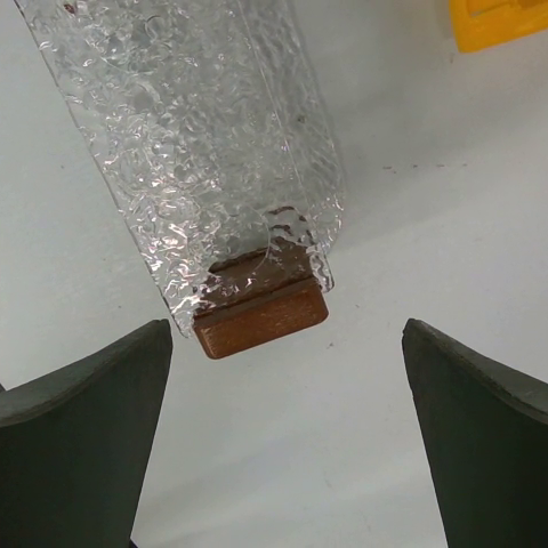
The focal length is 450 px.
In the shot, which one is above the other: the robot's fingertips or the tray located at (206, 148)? The tray located at (206, 148)
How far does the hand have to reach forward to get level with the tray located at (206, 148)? 2.8in
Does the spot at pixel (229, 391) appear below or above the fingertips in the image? Below
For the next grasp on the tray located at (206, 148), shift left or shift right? Left
